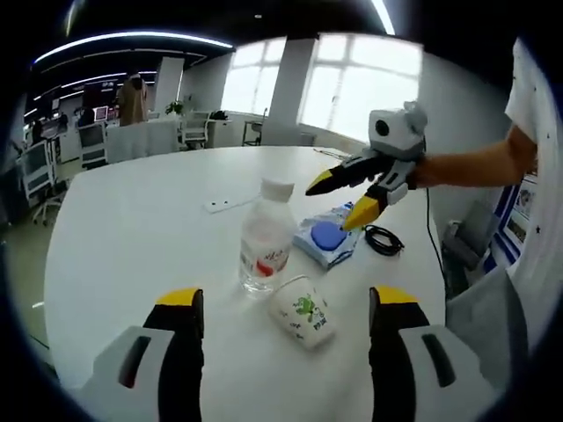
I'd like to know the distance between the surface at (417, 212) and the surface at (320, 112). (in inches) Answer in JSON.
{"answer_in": 93.3}
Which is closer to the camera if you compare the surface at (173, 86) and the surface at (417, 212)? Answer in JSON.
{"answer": "surface at (417, 212)"}
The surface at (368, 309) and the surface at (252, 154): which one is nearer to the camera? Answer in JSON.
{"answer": "surface at (368, 309)"}
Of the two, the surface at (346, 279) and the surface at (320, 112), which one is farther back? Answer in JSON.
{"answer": "surface at (320, 112)"}
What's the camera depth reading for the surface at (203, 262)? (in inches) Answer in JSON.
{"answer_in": 11.1}
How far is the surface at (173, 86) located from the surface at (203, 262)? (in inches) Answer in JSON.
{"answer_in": 243.2}
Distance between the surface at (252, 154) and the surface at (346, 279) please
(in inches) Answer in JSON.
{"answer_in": 33.6}
